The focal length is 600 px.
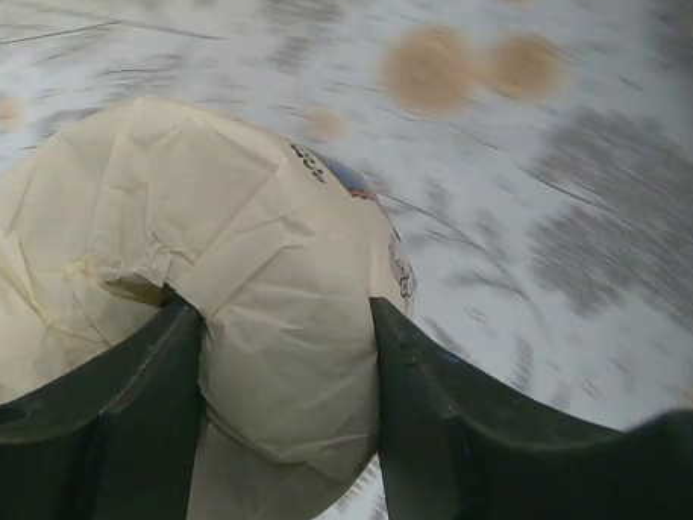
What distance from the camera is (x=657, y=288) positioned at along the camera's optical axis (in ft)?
0.88

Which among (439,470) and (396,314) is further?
(396,314)

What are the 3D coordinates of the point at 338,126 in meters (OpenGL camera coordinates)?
(-0.004, 0.059, -0.260)

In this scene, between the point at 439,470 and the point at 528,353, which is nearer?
the point at 439,470

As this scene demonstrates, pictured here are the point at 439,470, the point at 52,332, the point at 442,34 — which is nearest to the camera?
the point at 439,470

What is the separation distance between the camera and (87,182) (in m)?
0.13

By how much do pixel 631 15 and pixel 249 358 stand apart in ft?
0.77

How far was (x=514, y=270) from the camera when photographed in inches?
10.52

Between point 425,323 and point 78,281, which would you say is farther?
point 425,323

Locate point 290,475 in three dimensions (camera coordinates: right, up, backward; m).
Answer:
(-0.012, -0.046, -0.129)

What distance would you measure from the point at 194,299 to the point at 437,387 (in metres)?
0.06

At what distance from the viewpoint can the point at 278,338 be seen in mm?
121

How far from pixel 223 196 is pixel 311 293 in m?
0.03

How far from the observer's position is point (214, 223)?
0.12 meters

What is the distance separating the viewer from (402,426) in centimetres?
10.3

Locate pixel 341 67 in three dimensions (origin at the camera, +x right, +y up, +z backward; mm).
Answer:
(-2, 84, -258)

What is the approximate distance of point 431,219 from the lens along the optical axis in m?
0.26

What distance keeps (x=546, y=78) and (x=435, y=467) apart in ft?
0.73

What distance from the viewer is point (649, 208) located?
267 mm

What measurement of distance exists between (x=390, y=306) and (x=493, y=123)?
157mm

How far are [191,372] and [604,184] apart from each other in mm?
209

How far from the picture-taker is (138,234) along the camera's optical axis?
123 millimetres

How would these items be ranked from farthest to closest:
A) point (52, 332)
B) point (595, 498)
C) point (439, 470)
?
point (52, 332) > point (439, 470) > point (595, 498)
